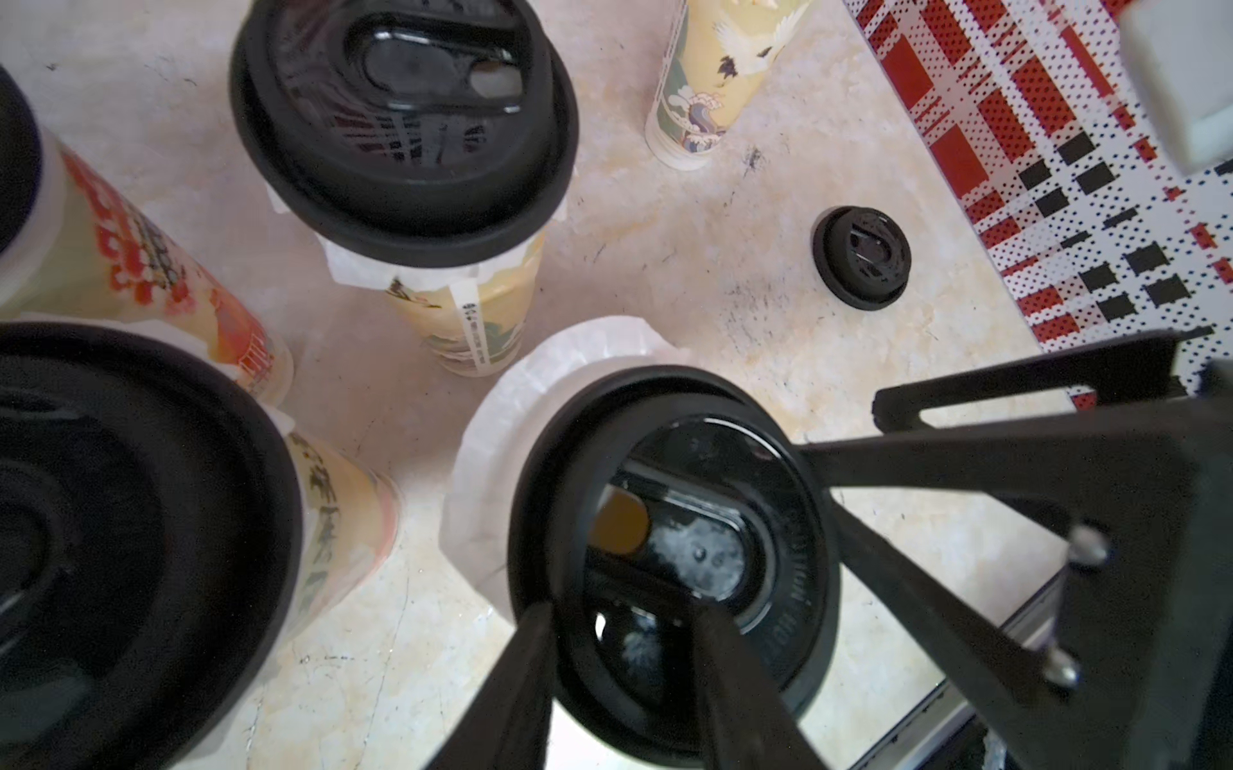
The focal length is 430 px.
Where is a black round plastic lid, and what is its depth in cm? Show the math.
Location: (862, 252)
Edge pixels: (830, 213), (895, 299)
Span in the image = √((895 − 830)² + (299 − 213)²) = 108 px
True span ≈ 8.9 cm
Depth = focal length × true span ÷ span in the image = 430 × 8.9 ÷ 108 = 35.4 cm
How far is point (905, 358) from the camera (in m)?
0.37
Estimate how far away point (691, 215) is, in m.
0.35
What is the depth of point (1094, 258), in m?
0.41
